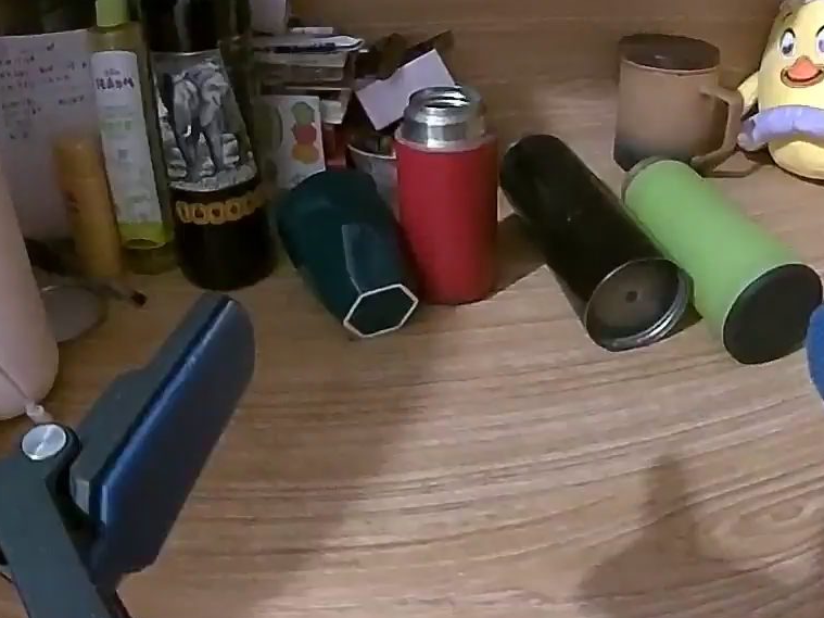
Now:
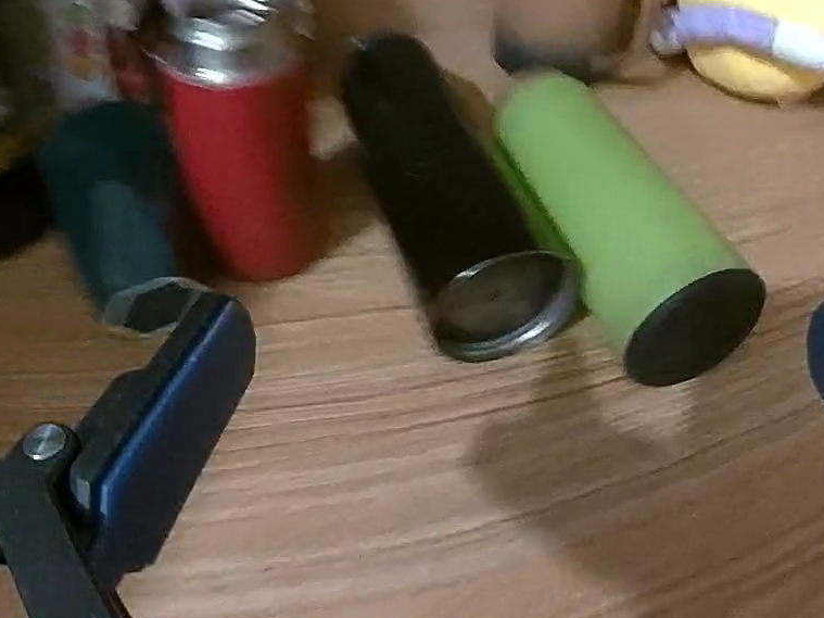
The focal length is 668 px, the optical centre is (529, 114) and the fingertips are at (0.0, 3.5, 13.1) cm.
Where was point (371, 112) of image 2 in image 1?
[529, 188]
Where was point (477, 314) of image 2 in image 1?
[618, 312]
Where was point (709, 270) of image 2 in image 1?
[776, 266]
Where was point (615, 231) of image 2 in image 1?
[712, 250]
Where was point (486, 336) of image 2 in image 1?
[626, 331]
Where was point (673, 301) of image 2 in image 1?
[754, 287]
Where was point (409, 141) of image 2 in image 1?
[559, 203]
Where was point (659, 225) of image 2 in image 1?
[742, 244]
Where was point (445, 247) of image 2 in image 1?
[592, 269]
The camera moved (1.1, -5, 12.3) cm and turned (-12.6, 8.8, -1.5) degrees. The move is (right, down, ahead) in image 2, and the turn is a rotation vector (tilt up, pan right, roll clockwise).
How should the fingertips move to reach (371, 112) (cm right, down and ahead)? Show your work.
Same point in image 1: (529, 188)
Lens distortion: small
With the camera's turn undone = (529, 188) rotated by (12.6, -8.8, 1.5) degrees = (425, 39)
Shift in y = 39 - 112 = -73 px
Pixels from centre = 39 - 114 = -75 px
Depth = (focal length · move down - pixels from centre · move ahead) / shift = (668 · (-5) - (-75) · 12.3) / (-73) = (-3340 - (-922.5)) / (-73) = -2417.5 / (-73) = 33.1 cm
Right of the camera = (x - centre x) · depth / focal length = (371 - 529) · 33.1 / 668 = -7.8 cm
Down from the camera = (y - centre y) · depth / focal length = (112 - 114) · 33.1 / 668 = -0.1 cm
Offset = (right, down, depth) - fingertips = (-7.8, -0.1, 33.1) - (0.0, 3.5, 13.1) = (-7.8, -3.6, 20.0) cm
Between the fingers? no
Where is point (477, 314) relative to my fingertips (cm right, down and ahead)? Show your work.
Same point in image 1: (618, 312)
Lens distortion: small
With the camera's turn undone = (618, 312) rotated by (12.6, -8.8, 1.5) degrees = (510, 159)
Shift in y = 159 - 314 = -155 px
Pixels from centre = 159 - 114 = 45 px
Depth = (focal length · move down - pixels from centre · move ahead) / shift = (668 · (-5) - 45 · 12.3) / (-155) = (-3340 - 553.5) / (-155) = -3893.5 / (-155) = 25.1 cm
Right of the camera ≈ -2.0 cm
Down from the camera ≈ 7.8 cm
Offset = (right, down, depth) - fingertips = (-2.0, 7.8, 25.1) - (0.0, 3.5, 13.1) = (-2.0, 4.3, 12.0) cm
Between the fingers? no
